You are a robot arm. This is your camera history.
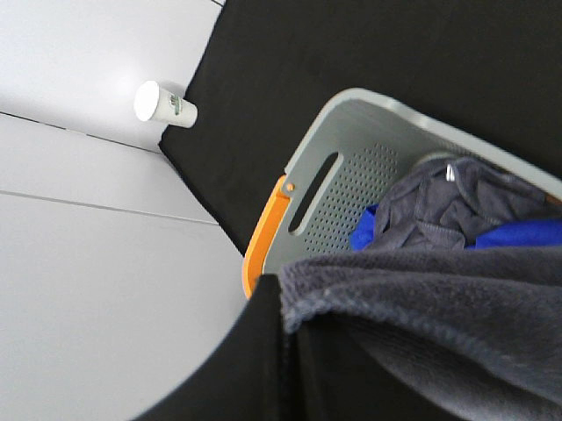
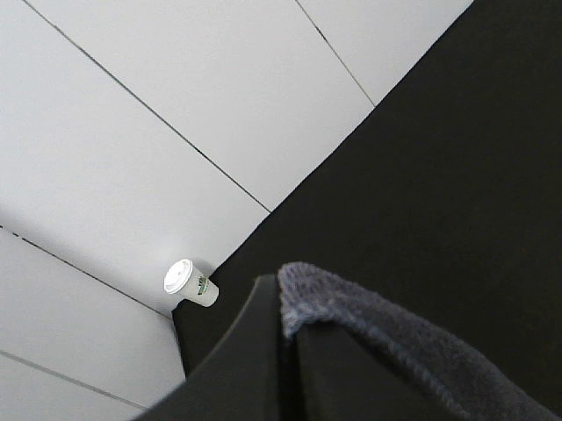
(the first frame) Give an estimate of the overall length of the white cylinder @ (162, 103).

14.2 centimetres

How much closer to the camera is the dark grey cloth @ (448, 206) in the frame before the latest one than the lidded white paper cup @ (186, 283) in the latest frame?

57.7 centimetres

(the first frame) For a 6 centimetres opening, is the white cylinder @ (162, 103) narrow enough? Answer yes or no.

no

